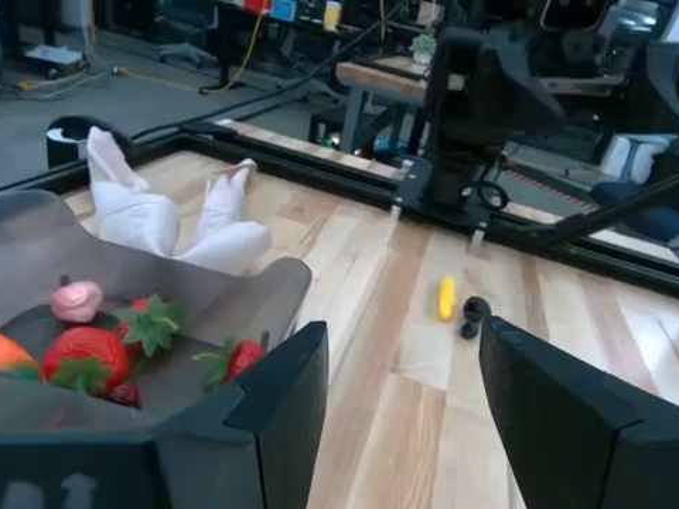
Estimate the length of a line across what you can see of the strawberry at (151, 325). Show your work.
Real size ≈ 3.5 cm
Opposite edges: (119, 311), (171, 335)
Apparent size = √((171 − 119)² + (335 − 311)²) = 57 px
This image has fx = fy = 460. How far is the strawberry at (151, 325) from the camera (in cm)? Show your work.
Depth = focal length × real size / apparent size = 460 × 3.5 / 57 = 28.2 cm
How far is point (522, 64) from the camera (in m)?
0.293
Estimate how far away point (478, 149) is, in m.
0.543
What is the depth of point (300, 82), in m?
4.546
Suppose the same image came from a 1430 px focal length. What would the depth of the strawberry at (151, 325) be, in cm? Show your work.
Depth = focal length × real size / apparent size = 1430 × 3.5 / 57 = 87.8 cm
